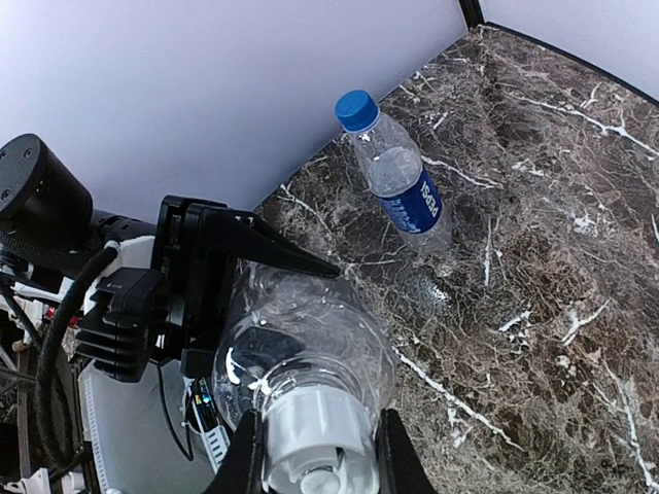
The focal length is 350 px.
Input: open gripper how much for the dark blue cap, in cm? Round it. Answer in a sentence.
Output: A grasp on the dark blue cap requires a jaw opening of about 3 centimeters.
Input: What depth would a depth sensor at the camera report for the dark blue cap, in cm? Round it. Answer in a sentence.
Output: From the viewpoint of this photo, the dark blue cap is 24 centimeters away.
